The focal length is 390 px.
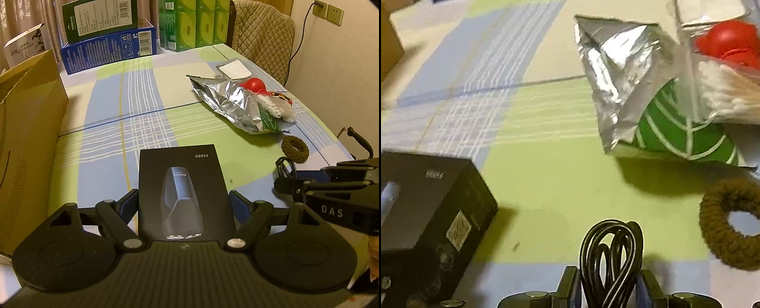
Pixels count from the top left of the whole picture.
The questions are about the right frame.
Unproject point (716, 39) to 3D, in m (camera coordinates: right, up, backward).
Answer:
(0.103, 0.084, -0.258)

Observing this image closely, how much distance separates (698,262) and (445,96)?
0.275 m

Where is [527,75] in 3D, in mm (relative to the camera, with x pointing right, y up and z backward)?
(-39, 70, -342)

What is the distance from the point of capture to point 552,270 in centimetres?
19.6

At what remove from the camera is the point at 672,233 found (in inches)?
7.62

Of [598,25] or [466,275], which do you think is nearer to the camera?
[466,275]

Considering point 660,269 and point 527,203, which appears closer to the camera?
point 660,269

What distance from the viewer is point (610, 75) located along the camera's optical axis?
0.270 metres

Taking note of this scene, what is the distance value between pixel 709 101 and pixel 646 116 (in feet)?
0.121

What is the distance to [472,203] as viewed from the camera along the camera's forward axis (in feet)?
0.687

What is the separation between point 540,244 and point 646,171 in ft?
0.248

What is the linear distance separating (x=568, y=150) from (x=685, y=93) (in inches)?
3.47

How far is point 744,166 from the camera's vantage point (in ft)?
0.682

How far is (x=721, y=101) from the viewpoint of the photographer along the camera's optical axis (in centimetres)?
20.2

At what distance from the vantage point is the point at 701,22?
28.9cm

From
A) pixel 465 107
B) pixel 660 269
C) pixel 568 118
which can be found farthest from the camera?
pixel 465 107

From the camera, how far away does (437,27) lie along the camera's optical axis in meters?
0.495
